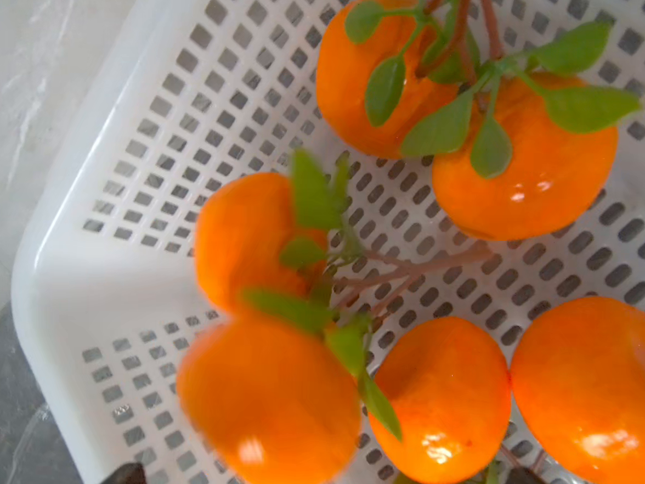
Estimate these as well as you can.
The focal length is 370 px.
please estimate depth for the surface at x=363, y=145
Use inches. Depth: 6.5 inches.
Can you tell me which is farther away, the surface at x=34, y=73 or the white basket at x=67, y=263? It would be the surface at x=34, y=73.
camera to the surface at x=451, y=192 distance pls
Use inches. About 5.5 inches.
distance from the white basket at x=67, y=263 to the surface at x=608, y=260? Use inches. About 9.4 inches, straight-line.
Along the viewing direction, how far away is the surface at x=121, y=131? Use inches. Looks like 5.8 inches.
